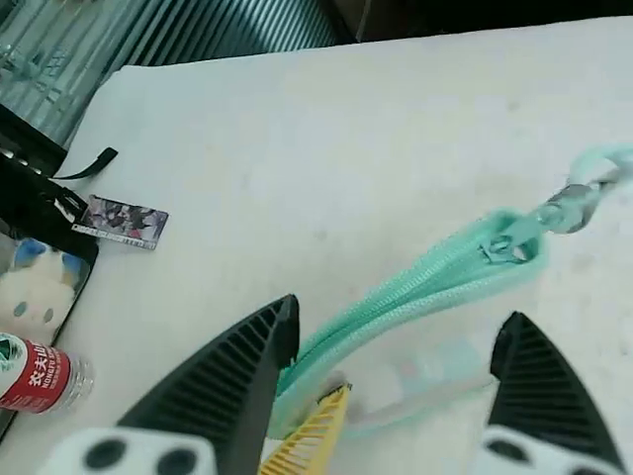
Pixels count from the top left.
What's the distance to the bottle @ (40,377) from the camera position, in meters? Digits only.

0.423

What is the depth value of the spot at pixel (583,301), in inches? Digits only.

13.1

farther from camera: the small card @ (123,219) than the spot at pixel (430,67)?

Yes.

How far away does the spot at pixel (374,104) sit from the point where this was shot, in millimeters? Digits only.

488

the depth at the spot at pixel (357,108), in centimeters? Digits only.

49.4

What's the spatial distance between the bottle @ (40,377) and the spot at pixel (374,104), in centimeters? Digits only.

43.2

